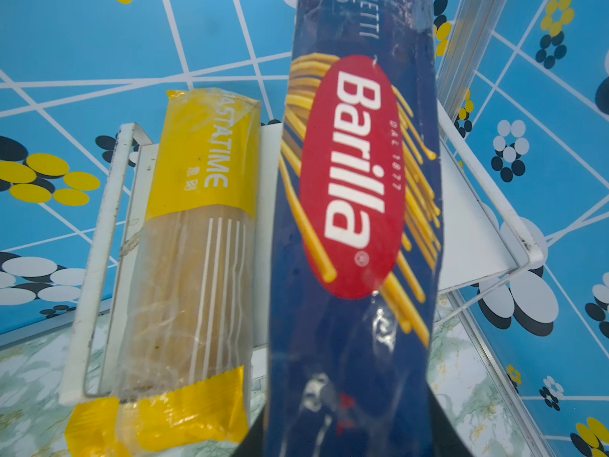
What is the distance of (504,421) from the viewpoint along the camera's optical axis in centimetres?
37.7

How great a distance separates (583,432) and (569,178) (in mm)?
357

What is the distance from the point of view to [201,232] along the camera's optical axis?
17.6cm

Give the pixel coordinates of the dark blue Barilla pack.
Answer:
[355,237]

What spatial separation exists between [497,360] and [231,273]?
550mm

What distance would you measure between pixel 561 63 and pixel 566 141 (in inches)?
3.06

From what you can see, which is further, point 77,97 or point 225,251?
point 77,97

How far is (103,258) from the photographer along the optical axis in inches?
7.45

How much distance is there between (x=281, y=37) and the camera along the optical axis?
28.8 cm

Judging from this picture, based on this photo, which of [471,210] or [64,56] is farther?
[64,56]

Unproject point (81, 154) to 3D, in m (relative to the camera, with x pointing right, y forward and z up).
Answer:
(-0.261, 0.353, 0.083)

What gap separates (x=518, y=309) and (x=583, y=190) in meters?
0.221

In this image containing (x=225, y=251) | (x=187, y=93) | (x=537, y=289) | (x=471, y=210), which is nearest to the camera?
(x=225, y=251)

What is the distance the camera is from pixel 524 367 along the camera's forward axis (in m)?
0.392

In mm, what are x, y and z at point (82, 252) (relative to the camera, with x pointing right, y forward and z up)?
(-356, 487, -35)

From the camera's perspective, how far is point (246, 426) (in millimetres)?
66

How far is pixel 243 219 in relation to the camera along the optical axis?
0.626 ft

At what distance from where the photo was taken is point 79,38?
26.3 centimetres
